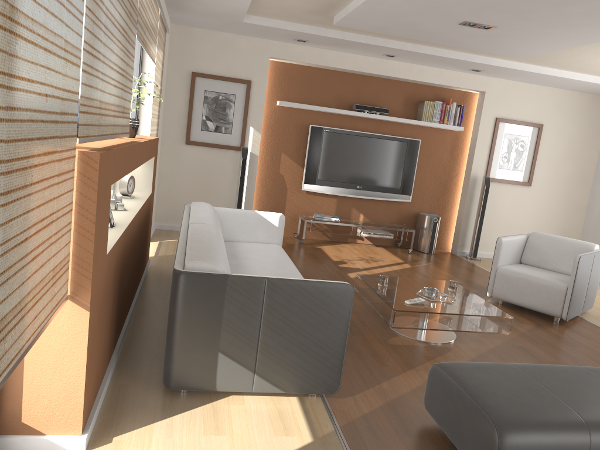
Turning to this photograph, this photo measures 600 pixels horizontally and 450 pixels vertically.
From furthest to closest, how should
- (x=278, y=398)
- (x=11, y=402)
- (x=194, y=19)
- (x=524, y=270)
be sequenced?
1. (x=194, y=19)
2. (x=524, y=270)
3. (x=278, y=398)
4. (x=11, y=402)

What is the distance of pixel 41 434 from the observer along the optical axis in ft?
6.77

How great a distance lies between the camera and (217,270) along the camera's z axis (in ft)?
8.39

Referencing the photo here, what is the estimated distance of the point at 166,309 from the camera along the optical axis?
12.5 ft

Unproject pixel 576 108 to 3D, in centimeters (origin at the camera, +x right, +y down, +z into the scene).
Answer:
(396, -167, 743)

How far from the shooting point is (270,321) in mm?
2590

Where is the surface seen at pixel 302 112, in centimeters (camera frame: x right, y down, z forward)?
(4, -150, 696)

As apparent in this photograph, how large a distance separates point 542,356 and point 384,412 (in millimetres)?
1756

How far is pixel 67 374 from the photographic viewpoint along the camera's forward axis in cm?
204

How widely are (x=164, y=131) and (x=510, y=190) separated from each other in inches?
191

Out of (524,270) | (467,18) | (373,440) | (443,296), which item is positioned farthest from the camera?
(524,270)

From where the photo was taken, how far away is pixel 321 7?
491cm

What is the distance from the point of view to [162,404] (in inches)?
99.2

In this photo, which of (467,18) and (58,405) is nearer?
(58,405)

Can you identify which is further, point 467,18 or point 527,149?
point 527,149

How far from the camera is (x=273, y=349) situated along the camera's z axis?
2.62m

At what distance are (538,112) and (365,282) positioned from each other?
476cm

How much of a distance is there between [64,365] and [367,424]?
4.72ft

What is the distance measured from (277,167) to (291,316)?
460cm

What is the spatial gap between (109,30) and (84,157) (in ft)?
2.42

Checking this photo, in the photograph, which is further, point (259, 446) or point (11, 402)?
point (259, 446)

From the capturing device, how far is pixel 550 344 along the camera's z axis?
4.14m

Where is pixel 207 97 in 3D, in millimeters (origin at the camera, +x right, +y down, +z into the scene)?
(-1145, -1581, 6445)
